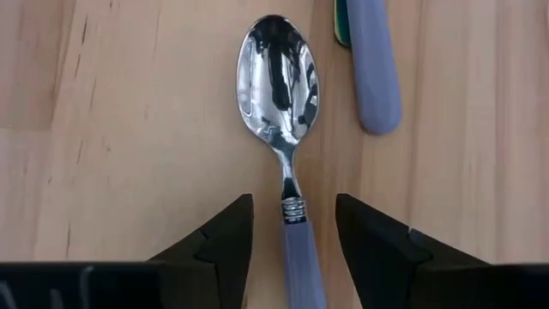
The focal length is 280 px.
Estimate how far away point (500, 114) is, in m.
0.124
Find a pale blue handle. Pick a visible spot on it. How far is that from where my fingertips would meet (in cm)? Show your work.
Where the fingertips would meet: at (299, 203), depth ≈ 10.9 cm
Pale blue handle: at (302, 269), depth ≈ 11.2 cm
Forward = object depth - fingertip depth = 11.2 - 10.9 = 0.3 cm
Right of the fingertips ≈ 0.2 cm
Down from the fingertips ≈ 2.7 cm
Distance = √(forward² + right² + down²) = √(0.3² + 0.2² + 2.7²) = 2.7 cm
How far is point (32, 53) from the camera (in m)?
0.121
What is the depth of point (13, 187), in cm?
11.8
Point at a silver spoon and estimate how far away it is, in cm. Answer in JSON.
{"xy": [277, 81], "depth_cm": 10.6}
